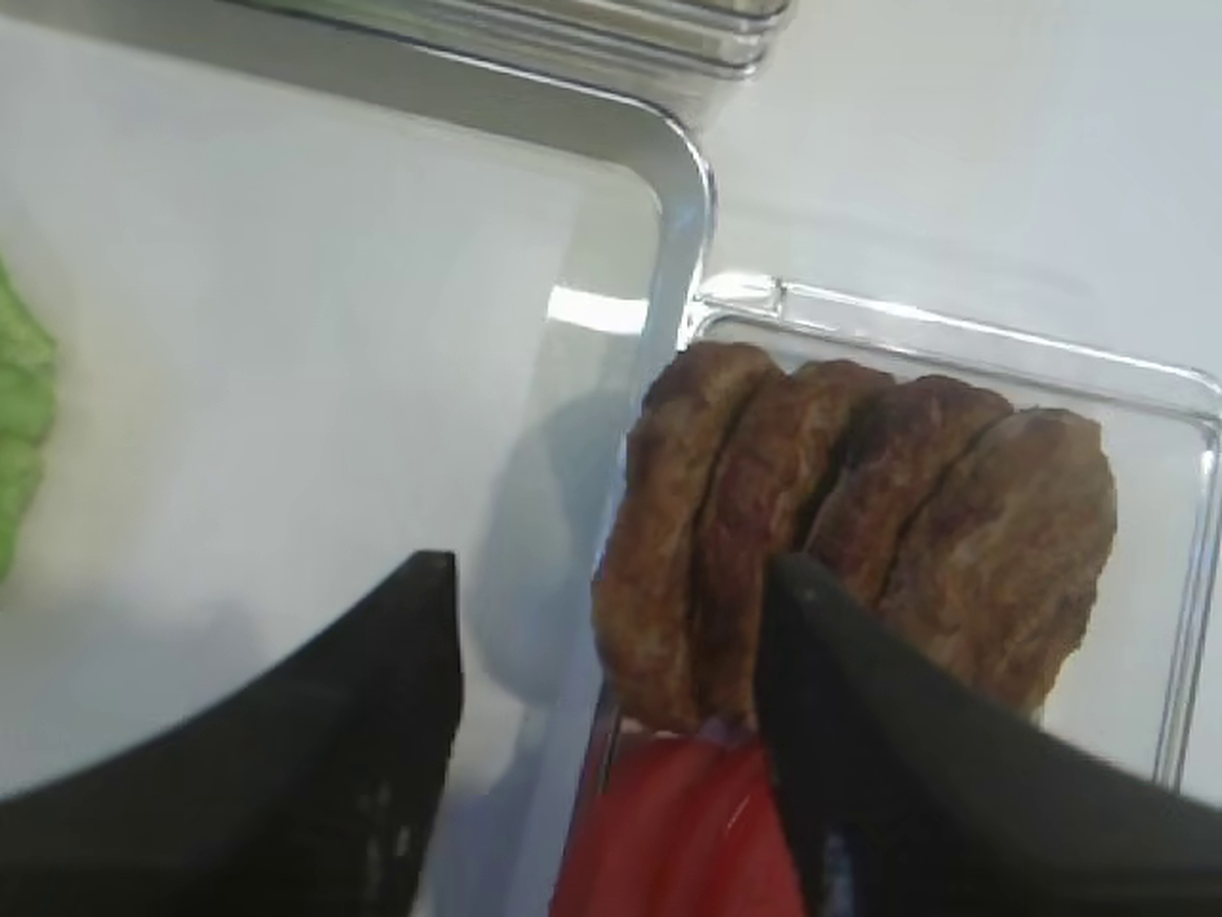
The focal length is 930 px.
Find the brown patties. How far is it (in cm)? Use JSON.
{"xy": [860, 518], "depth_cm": 19.7}
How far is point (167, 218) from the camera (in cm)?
25.6
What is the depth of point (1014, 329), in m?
0.274
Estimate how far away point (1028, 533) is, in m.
0.221
